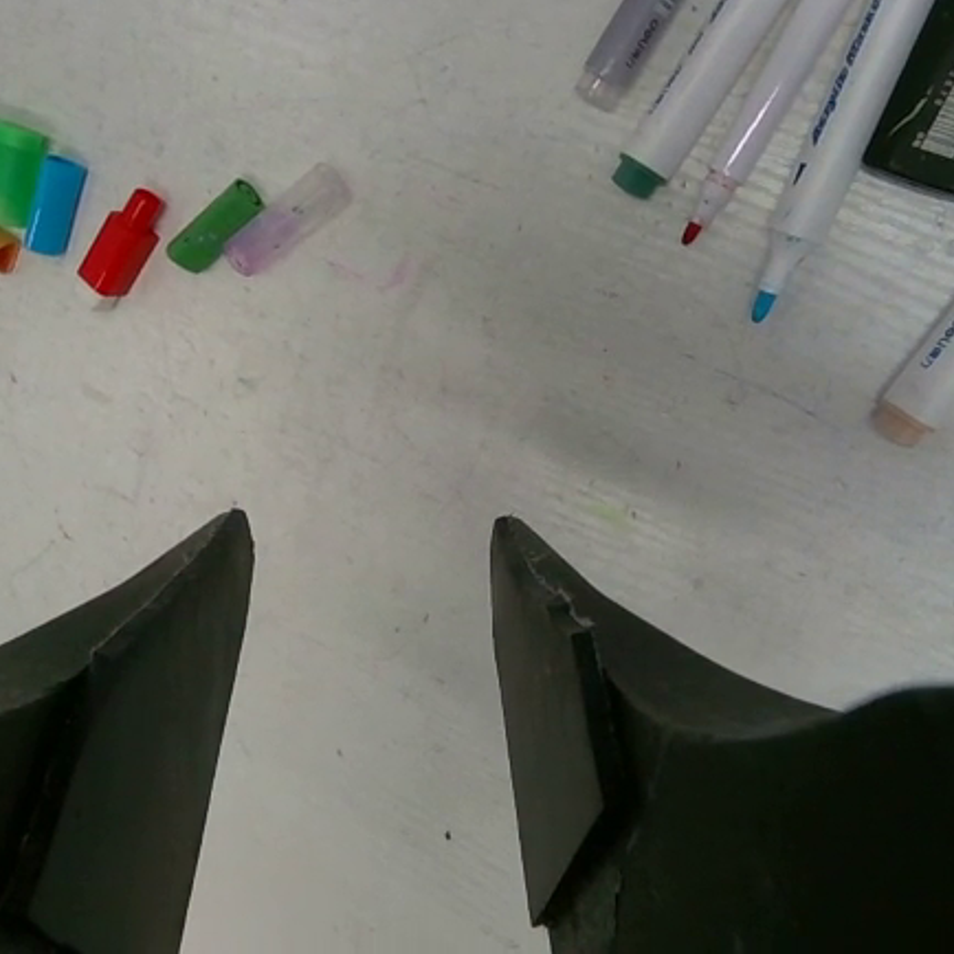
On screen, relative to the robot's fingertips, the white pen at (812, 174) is higher.
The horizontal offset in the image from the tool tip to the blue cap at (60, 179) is 103 millimeters left.
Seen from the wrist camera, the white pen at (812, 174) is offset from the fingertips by 95 millimeters right.
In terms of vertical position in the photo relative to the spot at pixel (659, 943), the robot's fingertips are further up.
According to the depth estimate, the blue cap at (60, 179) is 268 millimeters from the camera.
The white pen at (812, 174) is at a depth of 188 millimeters.
